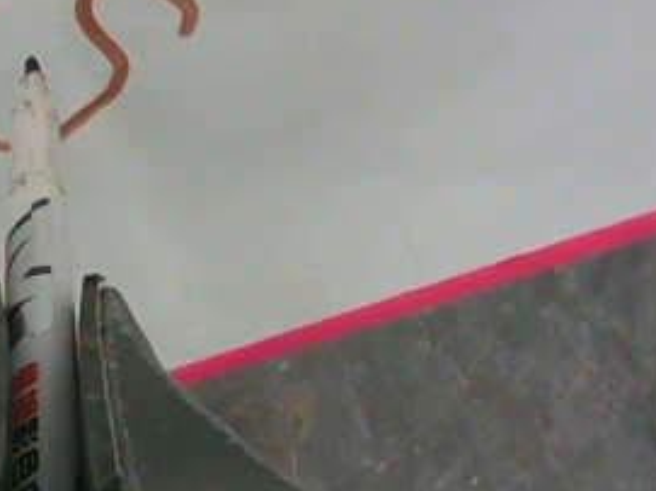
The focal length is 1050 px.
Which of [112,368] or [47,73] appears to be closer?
[112,368]

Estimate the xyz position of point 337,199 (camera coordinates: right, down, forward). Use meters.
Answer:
(0.001, -0.010, 0.222)

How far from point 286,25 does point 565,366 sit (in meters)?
0.304

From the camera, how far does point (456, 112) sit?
0.680ft

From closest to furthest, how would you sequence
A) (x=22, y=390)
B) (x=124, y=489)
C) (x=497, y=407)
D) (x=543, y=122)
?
(x=124, y=489) → (x=22, y=390) → (x=543, y=122) → (x=497, y=407)

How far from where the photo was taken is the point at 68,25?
0.618ft

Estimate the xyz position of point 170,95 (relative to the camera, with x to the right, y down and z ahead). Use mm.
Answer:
(-30, -29, 201)

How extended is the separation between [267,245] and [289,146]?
2.9cm

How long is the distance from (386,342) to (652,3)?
22.3 cm

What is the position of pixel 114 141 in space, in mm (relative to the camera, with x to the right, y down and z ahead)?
(-43, -21, 209)

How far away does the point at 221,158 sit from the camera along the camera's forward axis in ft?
0.700

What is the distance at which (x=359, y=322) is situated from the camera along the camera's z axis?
0.819 ft

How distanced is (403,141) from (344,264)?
3.6cm

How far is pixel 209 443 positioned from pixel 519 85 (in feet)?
0.429

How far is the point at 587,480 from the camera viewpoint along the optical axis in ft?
1.650

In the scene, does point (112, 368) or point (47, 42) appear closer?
point (112, 368)

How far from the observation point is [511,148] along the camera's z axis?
0.701 ft

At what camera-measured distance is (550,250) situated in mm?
234

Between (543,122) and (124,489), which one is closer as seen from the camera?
(124,489)

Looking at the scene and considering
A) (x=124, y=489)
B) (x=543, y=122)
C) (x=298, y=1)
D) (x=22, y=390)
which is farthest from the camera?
(x=543, y=122)

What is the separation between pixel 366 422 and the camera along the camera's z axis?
40.8cm

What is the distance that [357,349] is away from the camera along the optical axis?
0.391 metres

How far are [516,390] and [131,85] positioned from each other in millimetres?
290
